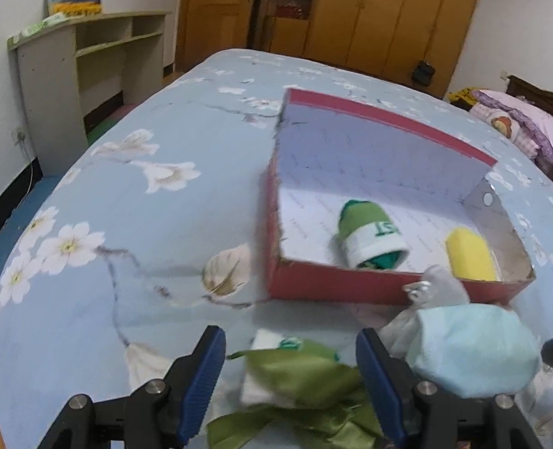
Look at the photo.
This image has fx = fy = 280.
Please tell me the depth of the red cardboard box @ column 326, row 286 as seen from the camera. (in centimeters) 17.9 centimeters.
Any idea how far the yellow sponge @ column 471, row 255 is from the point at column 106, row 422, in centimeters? 30.5 centimeters.
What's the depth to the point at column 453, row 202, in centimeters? 33.0 centimeters.
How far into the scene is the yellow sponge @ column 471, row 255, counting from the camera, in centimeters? 22.9 centimeters.
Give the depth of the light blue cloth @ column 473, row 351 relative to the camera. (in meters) 0.116 meters.
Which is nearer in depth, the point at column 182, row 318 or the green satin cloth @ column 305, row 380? The green satin cloth @ column 305, row 380.
